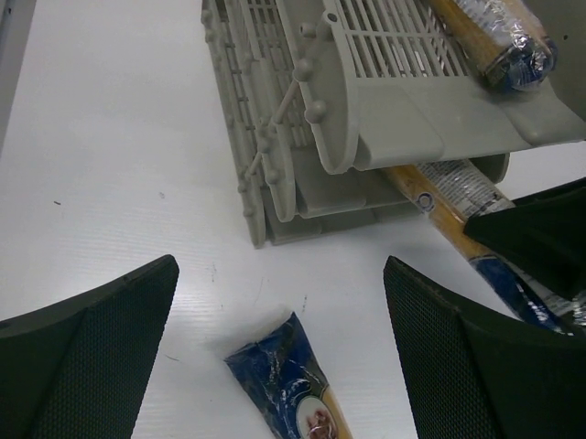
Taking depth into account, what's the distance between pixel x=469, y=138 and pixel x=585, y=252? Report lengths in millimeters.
Roughly 99mm in a straight line.

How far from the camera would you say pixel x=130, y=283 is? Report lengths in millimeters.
Estimated at 109mm.

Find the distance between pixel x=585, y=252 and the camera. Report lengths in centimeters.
21.4cm or so.

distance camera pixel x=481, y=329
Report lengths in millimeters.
75mm or so.

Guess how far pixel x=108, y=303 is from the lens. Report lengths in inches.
Approximately 3.8in.

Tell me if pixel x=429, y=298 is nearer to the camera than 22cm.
Yes.

